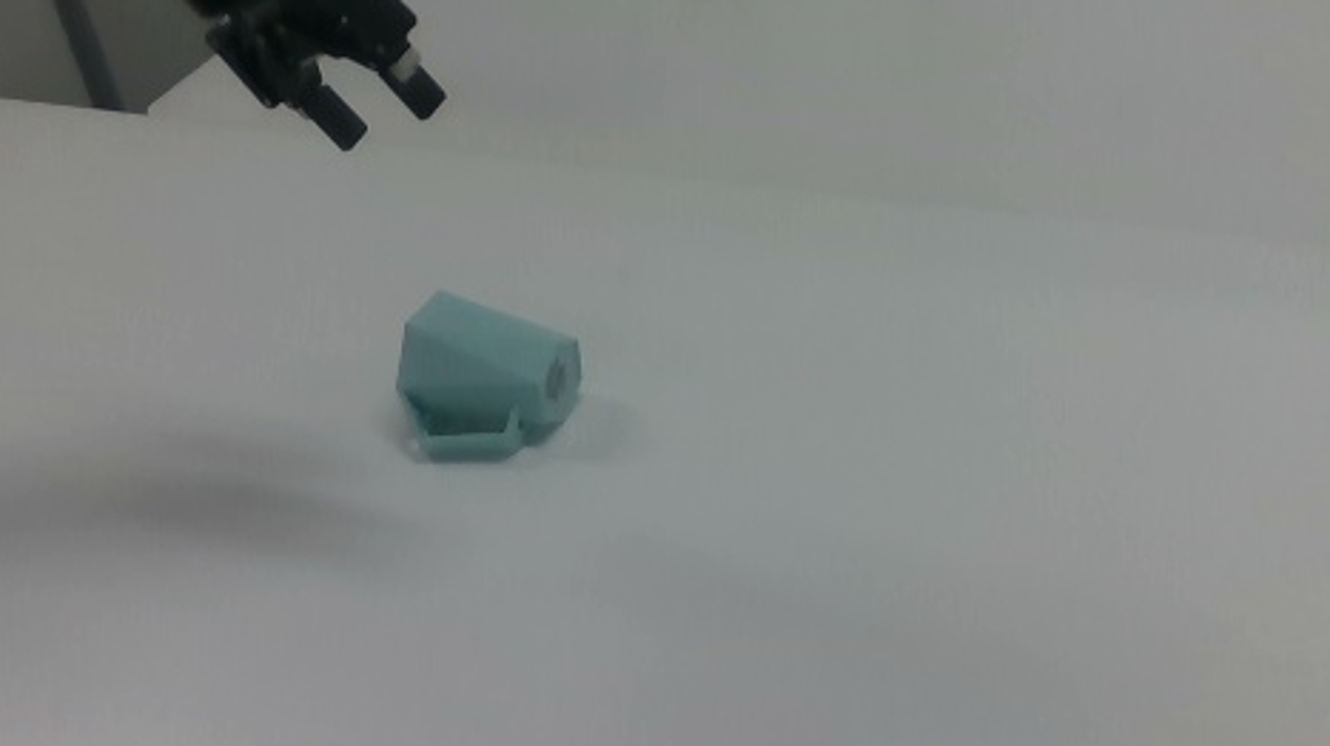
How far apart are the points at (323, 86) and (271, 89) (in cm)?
3.0
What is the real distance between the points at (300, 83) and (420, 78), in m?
0.102
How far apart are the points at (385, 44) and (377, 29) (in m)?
0.009
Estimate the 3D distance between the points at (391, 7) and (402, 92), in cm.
5.0
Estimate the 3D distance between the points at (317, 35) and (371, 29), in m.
0.040
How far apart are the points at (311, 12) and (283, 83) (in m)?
0.080
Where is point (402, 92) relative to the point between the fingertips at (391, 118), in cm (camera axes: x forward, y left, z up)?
-4.9, -1.4, 1.0
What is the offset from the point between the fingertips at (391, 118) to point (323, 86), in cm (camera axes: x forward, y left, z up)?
2.3, 4.4, 2.1
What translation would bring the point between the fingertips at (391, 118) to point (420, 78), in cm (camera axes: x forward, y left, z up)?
-4.9, -2.4, 1.7
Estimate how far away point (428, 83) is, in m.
0.963
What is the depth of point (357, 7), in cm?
92.3
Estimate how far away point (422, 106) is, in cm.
96.7
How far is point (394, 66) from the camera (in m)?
0.952
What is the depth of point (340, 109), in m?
1.037
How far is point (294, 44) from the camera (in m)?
0.977
